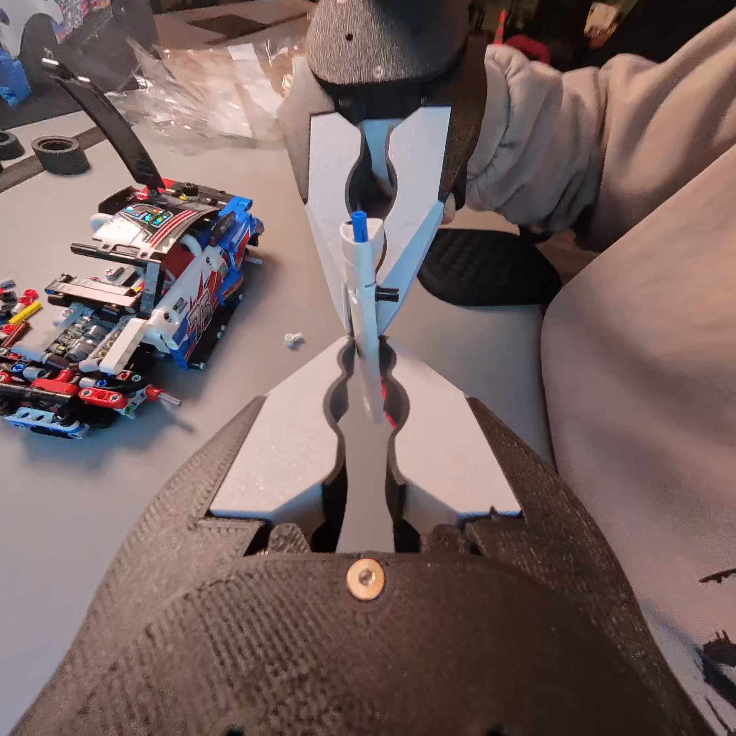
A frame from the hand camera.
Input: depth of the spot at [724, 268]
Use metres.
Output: About 0.172 metres.
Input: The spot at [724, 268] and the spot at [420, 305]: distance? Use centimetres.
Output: About 21.0 centimetres, straight-line.
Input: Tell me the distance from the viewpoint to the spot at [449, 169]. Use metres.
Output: Its depth is about 0.130 metres.
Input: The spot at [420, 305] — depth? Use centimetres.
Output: That's 32.6 centimetres.
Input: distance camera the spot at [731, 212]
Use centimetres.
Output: I'd estimate 18.0 centimetres.
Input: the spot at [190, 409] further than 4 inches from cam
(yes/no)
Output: Yes.
